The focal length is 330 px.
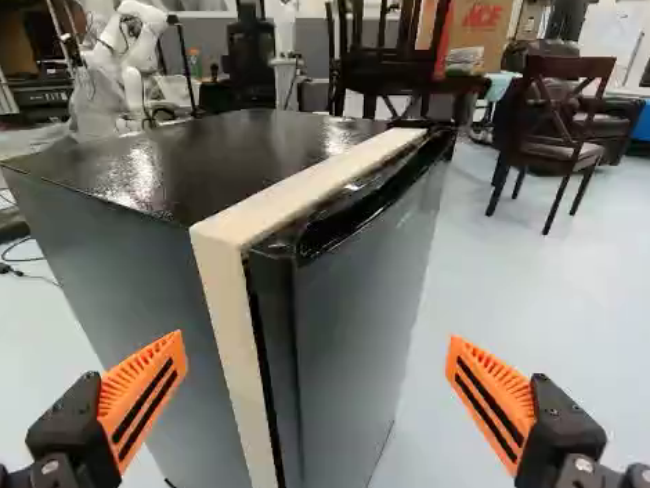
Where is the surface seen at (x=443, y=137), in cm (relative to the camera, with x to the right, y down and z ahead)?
(18.3, -16.4, 52.6)

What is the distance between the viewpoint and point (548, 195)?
8.276ft

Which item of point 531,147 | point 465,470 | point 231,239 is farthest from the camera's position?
point 531,147

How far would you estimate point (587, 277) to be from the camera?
1.595 meters

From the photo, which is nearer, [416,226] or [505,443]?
[505,443]

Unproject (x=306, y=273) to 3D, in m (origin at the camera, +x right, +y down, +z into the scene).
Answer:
(-0.013, 0.020, 0.228)

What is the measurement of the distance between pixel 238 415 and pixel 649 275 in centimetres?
211.0

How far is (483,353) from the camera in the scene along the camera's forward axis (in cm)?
15.5

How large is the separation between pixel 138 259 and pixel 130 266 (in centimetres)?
2.3

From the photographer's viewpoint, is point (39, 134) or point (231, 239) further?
point (39, 134)

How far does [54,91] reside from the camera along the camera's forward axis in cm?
462.5

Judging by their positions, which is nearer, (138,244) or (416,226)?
(138,244)

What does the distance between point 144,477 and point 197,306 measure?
2.656ft

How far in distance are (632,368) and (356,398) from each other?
1.238 metres

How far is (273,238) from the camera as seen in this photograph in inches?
9.25

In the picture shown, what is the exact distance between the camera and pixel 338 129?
54.4cm

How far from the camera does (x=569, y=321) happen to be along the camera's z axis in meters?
1.324

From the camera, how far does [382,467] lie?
0.803m

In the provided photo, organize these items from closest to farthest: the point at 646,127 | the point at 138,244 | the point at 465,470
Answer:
the point at 138,244 → the point at 465,470 → the point at 646,127

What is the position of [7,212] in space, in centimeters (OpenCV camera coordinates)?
(-198.8, -19.8, 203.3)

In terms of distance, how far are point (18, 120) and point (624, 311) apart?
22.068ft

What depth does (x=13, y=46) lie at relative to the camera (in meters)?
4.115

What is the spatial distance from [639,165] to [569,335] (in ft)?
10.169
